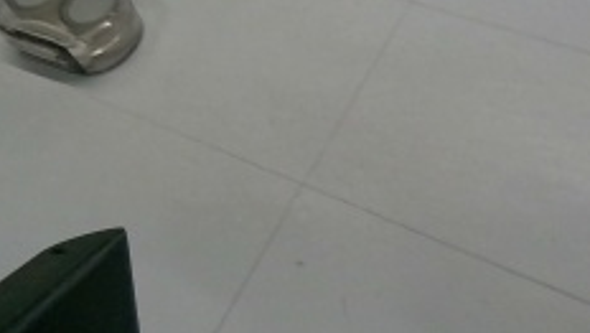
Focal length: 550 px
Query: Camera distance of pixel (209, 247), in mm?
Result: The camera is 196 millimeters from pixel (209, 247).
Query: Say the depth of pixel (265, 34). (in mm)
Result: 239 millimeters or so.
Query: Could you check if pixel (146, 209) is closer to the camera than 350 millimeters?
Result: Yes
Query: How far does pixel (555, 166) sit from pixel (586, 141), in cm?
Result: Around 1.6 centimeters.
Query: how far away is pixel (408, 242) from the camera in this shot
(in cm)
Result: Maybe 18.3 centimeters.
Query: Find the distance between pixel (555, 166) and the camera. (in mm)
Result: 185 millimeters, roughly.
